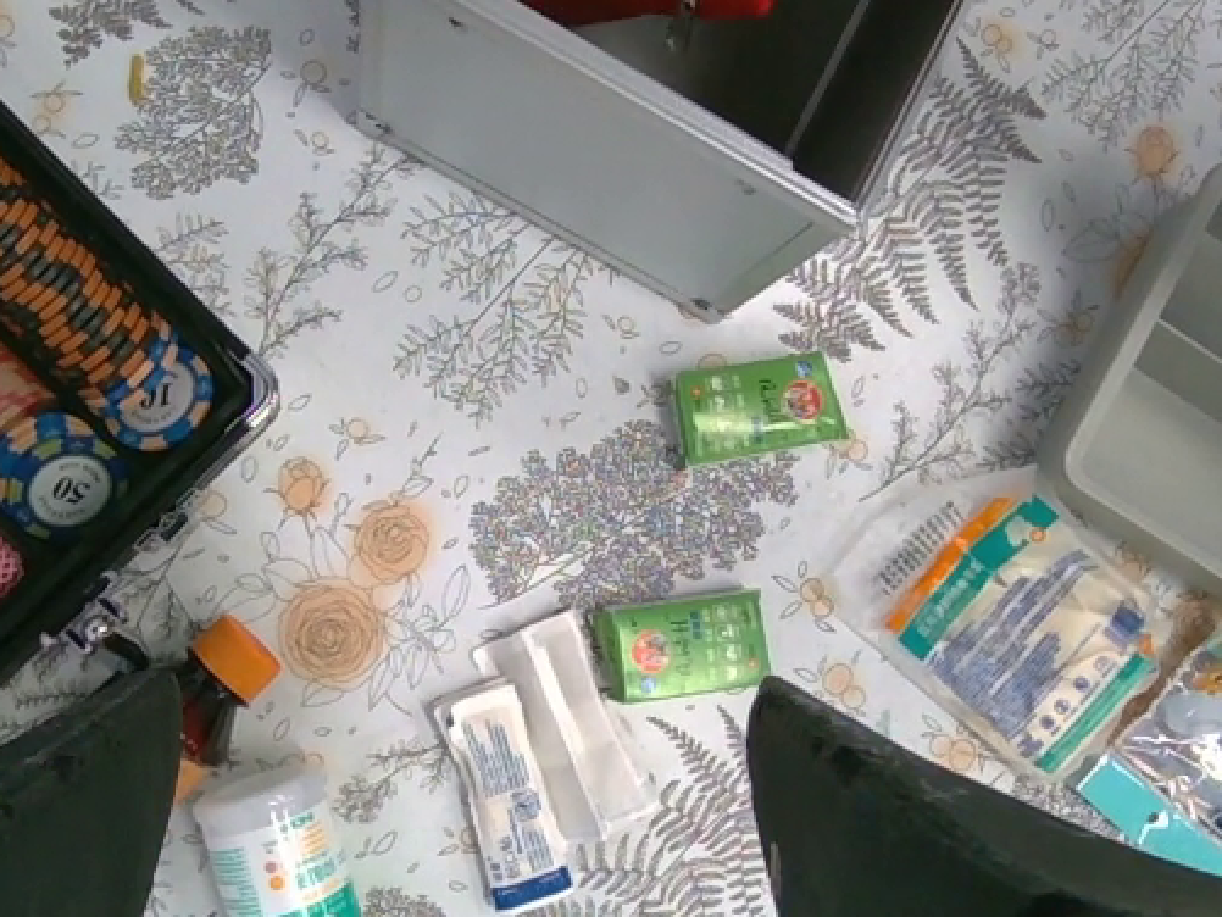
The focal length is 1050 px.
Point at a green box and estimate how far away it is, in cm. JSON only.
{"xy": [684, 647], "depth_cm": 38.8}
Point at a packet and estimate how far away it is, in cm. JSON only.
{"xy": [986, 598], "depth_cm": 41.4}
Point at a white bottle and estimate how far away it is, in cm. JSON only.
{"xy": [274, 854], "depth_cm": 34.5}
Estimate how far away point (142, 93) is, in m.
0.385
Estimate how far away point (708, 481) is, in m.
0.408
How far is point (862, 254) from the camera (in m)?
0.415
